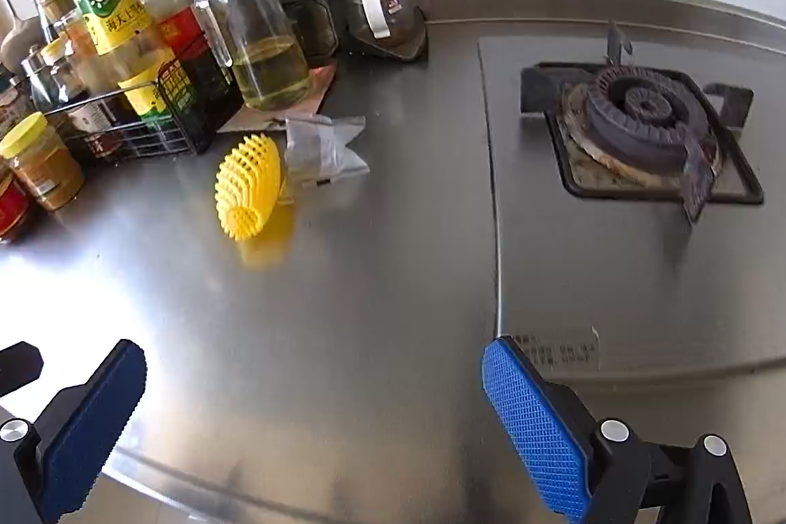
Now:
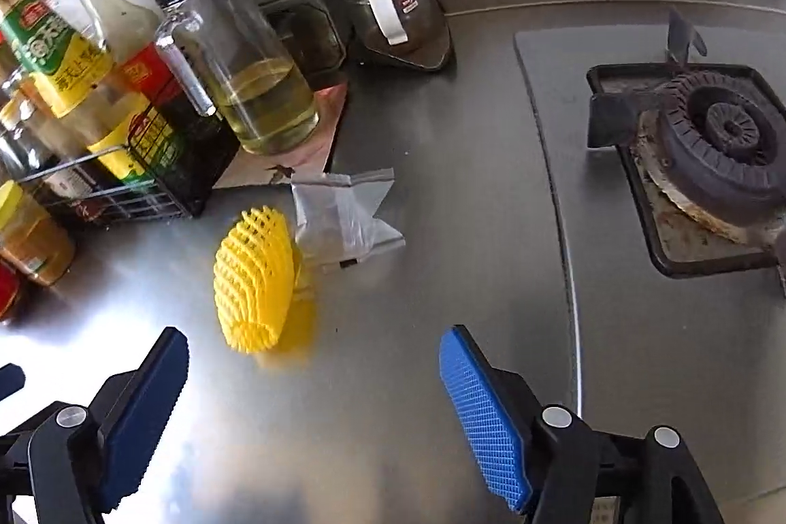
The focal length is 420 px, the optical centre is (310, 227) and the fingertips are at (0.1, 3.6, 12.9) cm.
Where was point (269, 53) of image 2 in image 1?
[278, 31]
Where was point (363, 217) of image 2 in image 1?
[338, 145]
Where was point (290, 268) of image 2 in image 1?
[278, 179]
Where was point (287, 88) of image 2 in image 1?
[289, 62]
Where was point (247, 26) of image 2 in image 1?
[264, 7]
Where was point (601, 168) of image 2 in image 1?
[532, 129]
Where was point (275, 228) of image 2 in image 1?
[269, 150]
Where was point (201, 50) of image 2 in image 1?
[226, 19]
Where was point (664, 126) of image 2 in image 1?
[587, 101]
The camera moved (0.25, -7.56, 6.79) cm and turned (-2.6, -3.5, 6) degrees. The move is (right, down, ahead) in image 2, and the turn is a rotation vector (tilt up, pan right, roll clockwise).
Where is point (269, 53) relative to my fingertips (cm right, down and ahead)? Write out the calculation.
Same point in image 1: (278, 31)
Lens distortion: too large to triangulate
Depth ≈ 30.7 cm
Right of the camera ≈ -3.3 cm
Down from the camera ≈ -13.6 cm
From the fingertips = (right, down, depth) - fingertips = (-3.3, -13.6, 30.7) - (0.1, 3.6, 12.9) = (-3.4, -17.2, 17.8) cm
Between the fingers? no
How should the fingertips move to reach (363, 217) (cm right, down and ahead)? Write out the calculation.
Same point in image 1: (338, 145)
Lens distortion: small
Corrected for the turn = (338, 145) rotated by (2.6, 3.5, -6) degrees = (354, 121)
Shift in y = 121 - 217 = -96 px
Pixels from centre = 121 - 227 = -106 px
Depth = (focal length * move down - pixels from centre * move ahead) / shift = (420 * (-7.56) - (-106) * 6.79) / (-96) = (-3175.2 - (-719.74)) / (-96) = -2455.46 / (-96) = 25.6 cm
Right of the camera = (x - centre x) * depth / focal length = (363 - 310) * 25.6 / 420 = 3.2 cm
Down from the camera = (y - centre y) * depth / focal length = (217 - 227) * 25.6 / 420 = -0.6 cm
From the fingertips = (right, down, depth) - fingertips = (3.2, -0.6, 25.6) - (0.1, 3.6, 12.9) = (3.1, -4.2, 12.7) cm
Between the fingers? no
